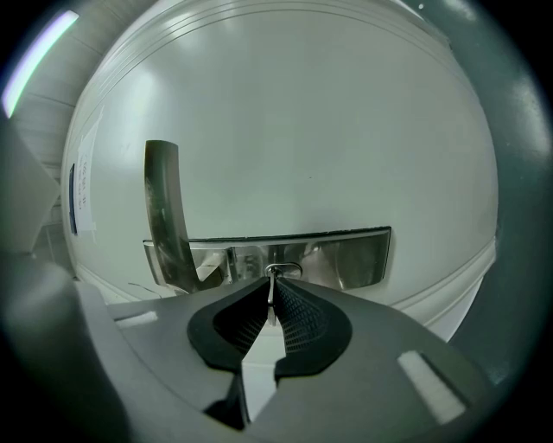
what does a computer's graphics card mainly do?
renders images for the display
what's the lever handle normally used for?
opening a door
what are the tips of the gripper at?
a small shiny metal piece by the metal plate
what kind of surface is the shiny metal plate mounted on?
it's on a smooth, pale door-like panel.
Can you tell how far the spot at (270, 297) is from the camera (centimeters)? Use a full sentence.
Looking through the camera, the spot at (270, 297) is about 10.2 cm away.
